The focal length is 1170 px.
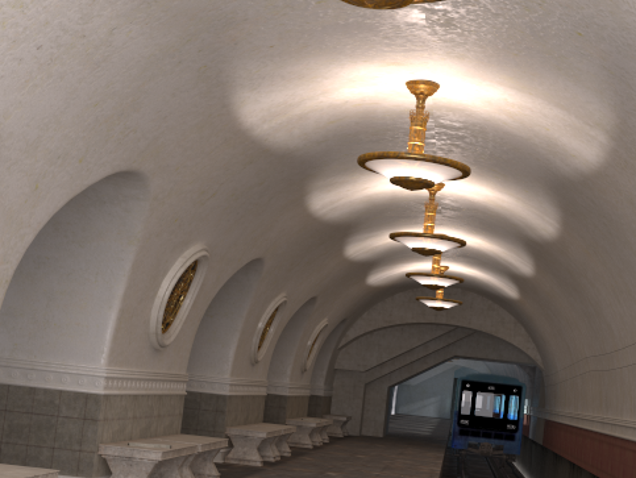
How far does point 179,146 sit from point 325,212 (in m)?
5.99

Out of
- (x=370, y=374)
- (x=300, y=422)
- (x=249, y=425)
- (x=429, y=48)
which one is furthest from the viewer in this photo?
(x=370, y=374)

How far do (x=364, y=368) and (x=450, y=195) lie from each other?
1483 centimetres

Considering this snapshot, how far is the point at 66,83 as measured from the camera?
24.9 feet

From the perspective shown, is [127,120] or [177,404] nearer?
[127,120]

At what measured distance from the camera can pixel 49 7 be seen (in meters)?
6.69

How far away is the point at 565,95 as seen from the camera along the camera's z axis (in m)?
9.28

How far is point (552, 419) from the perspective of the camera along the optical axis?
87.7 ft

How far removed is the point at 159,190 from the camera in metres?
10.5

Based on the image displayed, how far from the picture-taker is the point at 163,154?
32.4 feet

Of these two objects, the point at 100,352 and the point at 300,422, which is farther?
the point at 300,422

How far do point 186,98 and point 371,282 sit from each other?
16.1m

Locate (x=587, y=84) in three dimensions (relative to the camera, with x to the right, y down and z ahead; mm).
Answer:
(2027, -1157, 8709)

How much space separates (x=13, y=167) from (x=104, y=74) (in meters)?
0.85

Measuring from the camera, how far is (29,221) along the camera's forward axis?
27.6 feet

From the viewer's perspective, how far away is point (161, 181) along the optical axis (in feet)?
33.9

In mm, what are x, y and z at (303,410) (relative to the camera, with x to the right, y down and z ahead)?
(-312, 3728, 25350)

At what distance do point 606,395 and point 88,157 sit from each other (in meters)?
11.0

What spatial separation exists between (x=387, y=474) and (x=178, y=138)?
9318 millimetres

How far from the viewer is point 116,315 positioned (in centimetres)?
1110

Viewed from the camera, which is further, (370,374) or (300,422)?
(370,374)

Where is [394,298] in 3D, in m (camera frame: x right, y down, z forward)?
(1.93, 1.50, 29.40)

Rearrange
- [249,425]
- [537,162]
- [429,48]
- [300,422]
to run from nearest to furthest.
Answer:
[429,48] < [537,162] < [249,425] < [300,422]
